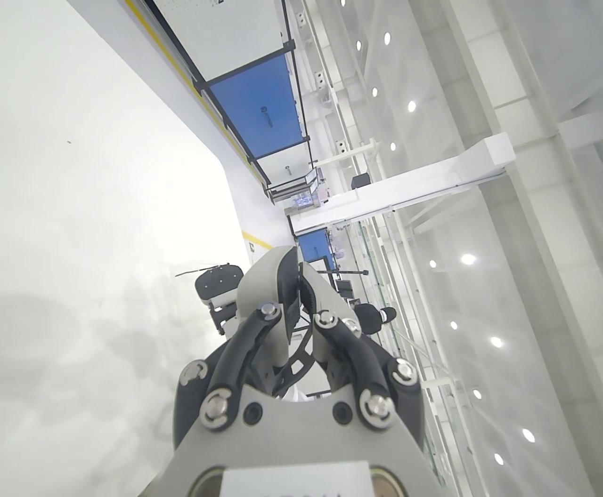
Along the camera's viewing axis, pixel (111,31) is 3.7 ft out.
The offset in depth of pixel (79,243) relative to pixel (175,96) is -4.7 ft.
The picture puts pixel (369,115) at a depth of 13.6 ft.
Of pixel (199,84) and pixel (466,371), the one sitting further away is pixel (466,371).
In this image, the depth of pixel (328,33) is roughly 13.2 ft.
